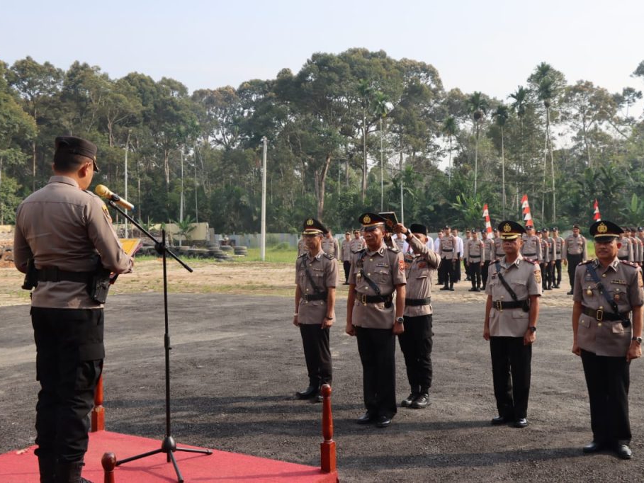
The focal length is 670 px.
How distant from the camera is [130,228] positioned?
5101 cm

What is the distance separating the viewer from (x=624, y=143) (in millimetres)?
69980

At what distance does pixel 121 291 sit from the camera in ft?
70.7

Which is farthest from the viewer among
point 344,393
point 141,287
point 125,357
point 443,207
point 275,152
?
point 275,152

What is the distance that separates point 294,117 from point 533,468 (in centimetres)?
6595

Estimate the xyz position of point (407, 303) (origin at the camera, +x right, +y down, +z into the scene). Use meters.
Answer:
(0.93, 0.68, 7.38)

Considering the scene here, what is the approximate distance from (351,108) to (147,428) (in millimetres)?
63300

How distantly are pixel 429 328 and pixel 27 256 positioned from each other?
14.4ft

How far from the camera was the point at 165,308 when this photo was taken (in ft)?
14.2

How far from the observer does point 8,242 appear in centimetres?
3820

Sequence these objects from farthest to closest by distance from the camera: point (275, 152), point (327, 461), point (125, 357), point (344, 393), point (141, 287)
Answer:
1. point (275, 152)
2. point (141, 287)
3. point (125, 357)
4. point (344, 393)
5. point (327, 461)

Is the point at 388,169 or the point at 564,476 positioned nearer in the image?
the point at 564,476

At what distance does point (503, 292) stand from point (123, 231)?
152 ft

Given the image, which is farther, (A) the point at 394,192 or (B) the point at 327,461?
(A) the point at 394,192

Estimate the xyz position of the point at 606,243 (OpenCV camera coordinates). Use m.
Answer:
(2.40, 0.01, 5.68)

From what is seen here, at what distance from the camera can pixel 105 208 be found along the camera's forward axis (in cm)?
423

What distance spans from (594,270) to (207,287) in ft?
61.9

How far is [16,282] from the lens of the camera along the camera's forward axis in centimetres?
2564

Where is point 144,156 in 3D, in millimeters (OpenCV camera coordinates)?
(-19941, -9495, 75428)

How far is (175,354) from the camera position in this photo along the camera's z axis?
10.1m

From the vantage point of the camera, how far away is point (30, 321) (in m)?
14.0

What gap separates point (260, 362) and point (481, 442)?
4.26 metres

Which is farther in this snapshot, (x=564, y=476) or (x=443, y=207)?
(x=443, y=207)
